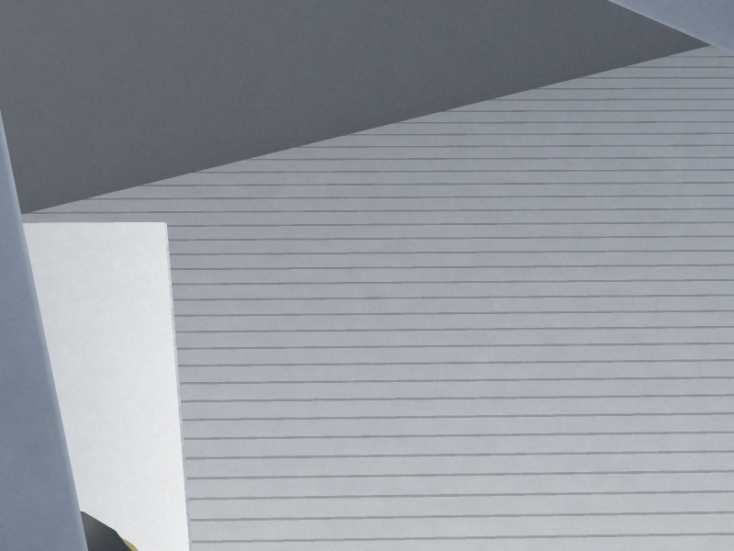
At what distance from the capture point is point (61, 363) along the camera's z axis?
2060 millimetres

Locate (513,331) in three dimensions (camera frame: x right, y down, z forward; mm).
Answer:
(194, 75, 4245)

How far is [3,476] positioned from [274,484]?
2.43m

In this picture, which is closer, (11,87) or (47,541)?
(47,541)

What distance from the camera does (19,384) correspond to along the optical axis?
135.5 centimetres

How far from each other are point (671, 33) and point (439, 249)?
40.39 inches

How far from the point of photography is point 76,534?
1391 mm

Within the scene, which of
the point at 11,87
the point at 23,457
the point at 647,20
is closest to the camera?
the point at 23,457

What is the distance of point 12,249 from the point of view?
52.93 inches

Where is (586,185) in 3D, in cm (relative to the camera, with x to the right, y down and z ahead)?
(32.9, -13.5, 479.0)

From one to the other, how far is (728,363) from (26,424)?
2872 millimetres

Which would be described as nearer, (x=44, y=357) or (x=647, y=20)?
(x=44, y=357)

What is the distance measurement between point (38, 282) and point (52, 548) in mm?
824

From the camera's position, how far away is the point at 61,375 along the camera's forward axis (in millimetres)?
2042

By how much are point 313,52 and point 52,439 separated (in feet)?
11.59

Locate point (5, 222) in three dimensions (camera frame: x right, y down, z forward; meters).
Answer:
(-0.151, -0.022, 1.340)

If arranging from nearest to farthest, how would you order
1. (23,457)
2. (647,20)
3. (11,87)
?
(23,457) → (11,87) → (647,20)

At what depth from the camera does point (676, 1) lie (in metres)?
1.22

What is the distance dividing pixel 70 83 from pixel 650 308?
2.986ft

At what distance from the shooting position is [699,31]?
1233 millimetres

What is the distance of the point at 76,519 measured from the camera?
1.39 meters

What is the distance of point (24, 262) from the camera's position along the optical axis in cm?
135.4

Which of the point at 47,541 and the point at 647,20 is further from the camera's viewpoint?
the point at 647,20
